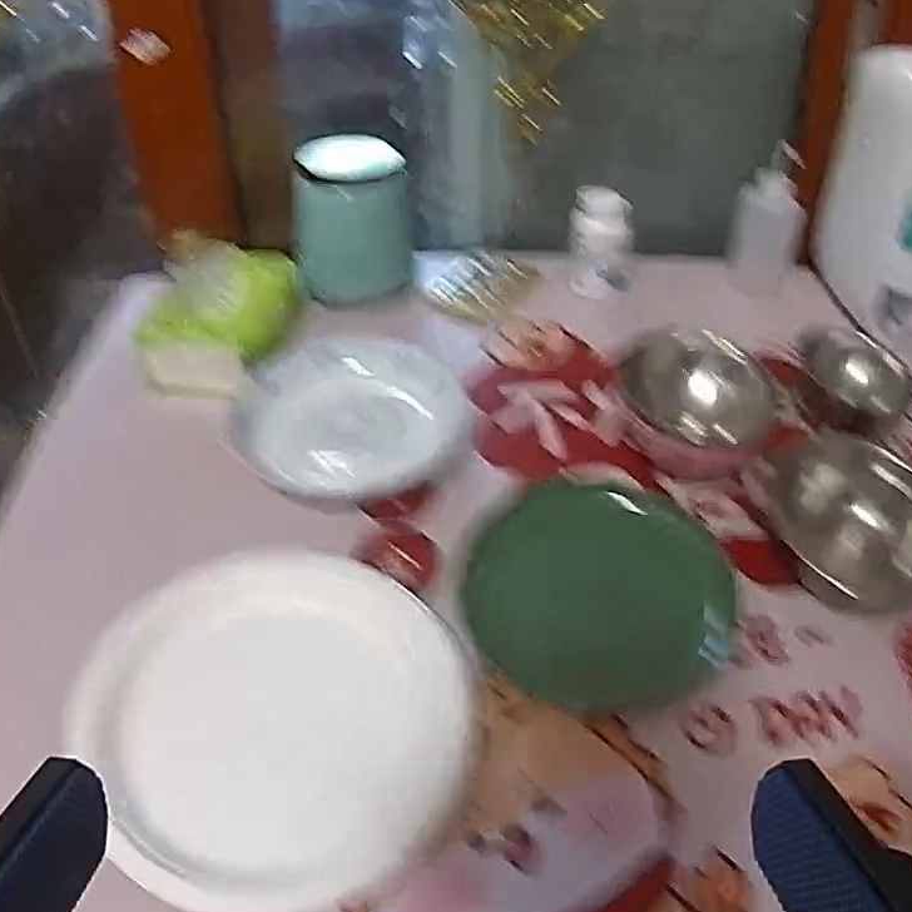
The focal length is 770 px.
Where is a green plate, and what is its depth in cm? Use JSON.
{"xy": [598, 594], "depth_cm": 47.4}
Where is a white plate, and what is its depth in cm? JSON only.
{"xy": [277, 718], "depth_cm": 43.1}
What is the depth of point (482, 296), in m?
0.701
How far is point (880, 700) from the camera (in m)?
0.417
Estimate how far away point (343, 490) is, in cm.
52.2
